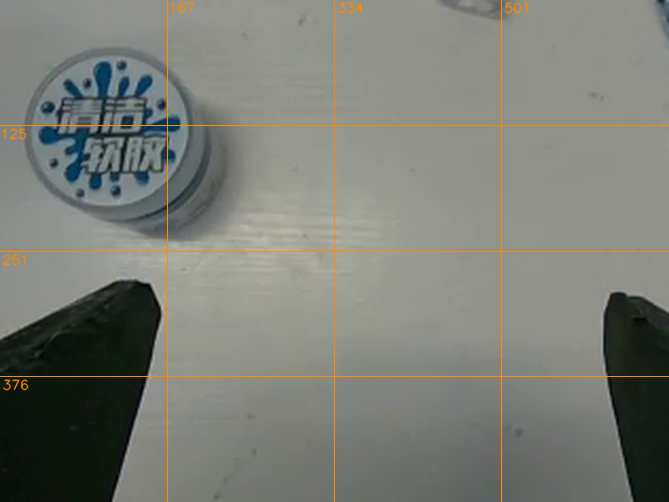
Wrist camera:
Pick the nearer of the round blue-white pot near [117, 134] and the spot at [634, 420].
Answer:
The spot at [634, 420], by the look of it.
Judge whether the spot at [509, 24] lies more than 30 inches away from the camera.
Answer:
No
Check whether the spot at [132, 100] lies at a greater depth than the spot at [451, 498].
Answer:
No
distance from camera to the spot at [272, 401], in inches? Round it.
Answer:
Approximately 15 inches.
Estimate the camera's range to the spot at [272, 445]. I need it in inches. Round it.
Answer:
Estimated at 15 inches.
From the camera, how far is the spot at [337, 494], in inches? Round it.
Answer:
About 15 inches.
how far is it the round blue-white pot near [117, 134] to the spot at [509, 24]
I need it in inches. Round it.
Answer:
Straight line: 7 inches.
